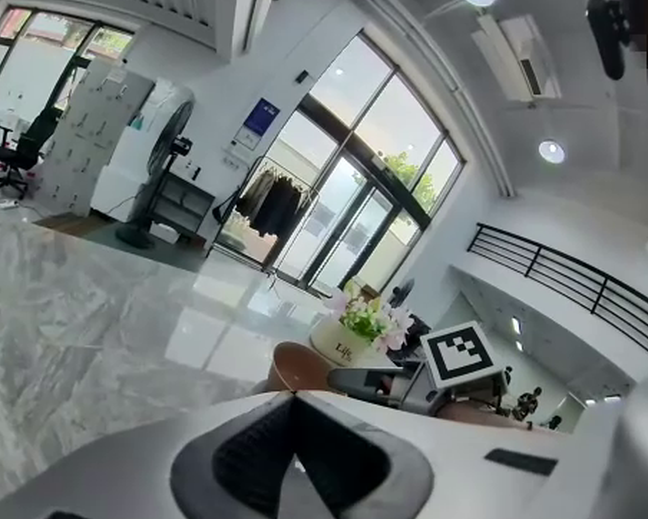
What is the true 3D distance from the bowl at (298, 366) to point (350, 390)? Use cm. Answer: Somewhere around 10.4 cm.
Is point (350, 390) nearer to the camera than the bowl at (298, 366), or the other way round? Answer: Point (350, 390) is closest.
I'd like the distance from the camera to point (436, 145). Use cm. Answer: Close to 419.8 cm.
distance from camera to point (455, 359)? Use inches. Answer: Around 7.3 in.
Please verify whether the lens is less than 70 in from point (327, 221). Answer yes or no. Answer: no
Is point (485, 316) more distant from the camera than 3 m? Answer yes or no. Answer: yes
